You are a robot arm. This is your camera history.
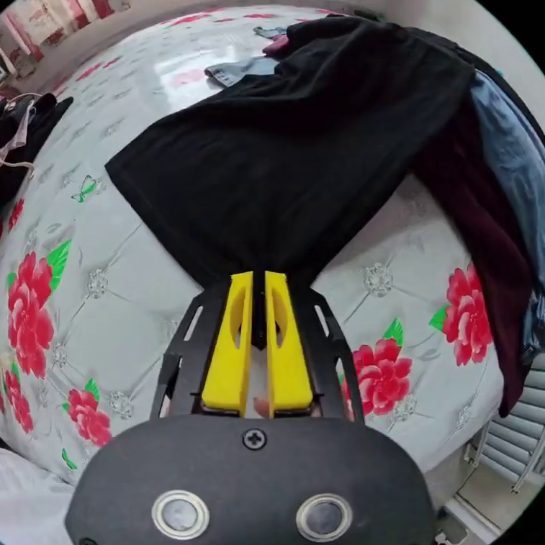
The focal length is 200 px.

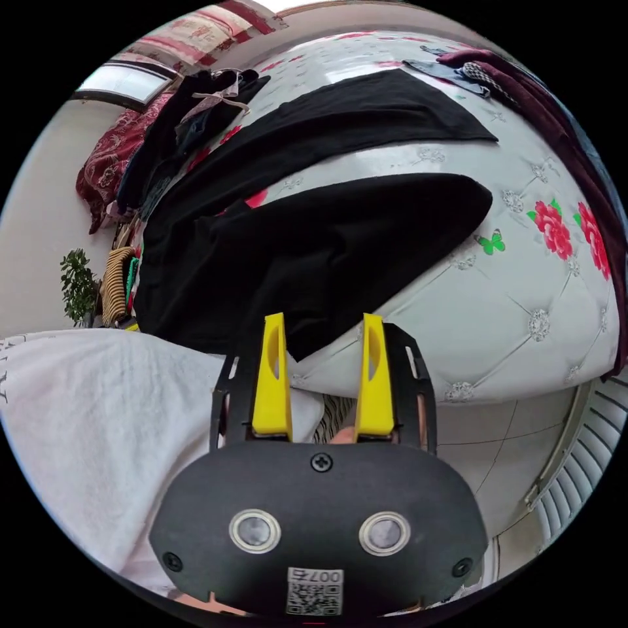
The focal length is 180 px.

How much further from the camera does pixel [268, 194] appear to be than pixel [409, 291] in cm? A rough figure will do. 8 cm
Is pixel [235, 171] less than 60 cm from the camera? yes
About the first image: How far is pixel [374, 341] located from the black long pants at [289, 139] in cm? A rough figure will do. 25 cm
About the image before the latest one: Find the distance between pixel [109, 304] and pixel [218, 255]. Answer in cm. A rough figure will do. 14 cm
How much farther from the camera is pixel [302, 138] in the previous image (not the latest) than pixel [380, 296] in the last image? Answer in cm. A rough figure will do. 4 cm
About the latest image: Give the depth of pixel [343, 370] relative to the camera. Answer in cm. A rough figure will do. 21 cm
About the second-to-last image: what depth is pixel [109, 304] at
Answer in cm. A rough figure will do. 18 cm
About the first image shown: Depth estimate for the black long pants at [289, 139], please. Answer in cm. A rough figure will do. 23 cm
